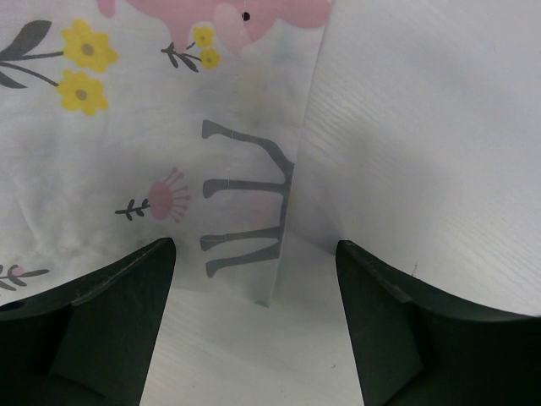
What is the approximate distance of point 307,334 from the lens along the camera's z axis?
0.165 metres

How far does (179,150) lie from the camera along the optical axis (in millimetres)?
140

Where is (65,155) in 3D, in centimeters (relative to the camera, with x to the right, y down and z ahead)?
(-8.8, -2.3, 14.2)

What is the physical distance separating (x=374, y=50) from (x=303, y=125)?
0.038 metres

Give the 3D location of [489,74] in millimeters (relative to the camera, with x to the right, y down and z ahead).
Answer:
(87, -52, 127)

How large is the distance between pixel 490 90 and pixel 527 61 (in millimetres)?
15

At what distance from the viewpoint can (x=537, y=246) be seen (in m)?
0.147

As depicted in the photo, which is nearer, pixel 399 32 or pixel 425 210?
pixel 399 32

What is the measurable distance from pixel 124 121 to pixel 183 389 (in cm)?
14.2

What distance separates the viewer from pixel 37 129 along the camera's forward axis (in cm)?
13.9

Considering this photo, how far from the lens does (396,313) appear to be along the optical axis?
0.080 meters

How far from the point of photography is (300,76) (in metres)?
0.129

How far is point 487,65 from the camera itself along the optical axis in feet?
0.413

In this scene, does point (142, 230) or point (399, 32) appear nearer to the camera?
point (399, 32)

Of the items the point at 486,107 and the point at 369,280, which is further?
the point at 486,107

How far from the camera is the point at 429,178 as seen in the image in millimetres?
139

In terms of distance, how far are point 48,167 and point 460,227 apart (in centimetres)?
18.4

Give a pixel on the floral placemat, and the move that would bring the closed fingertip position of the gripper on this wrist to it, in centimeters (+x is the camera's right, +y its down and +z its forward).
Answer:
[101, 152], offset (-6.5, -4.1, -0.8)
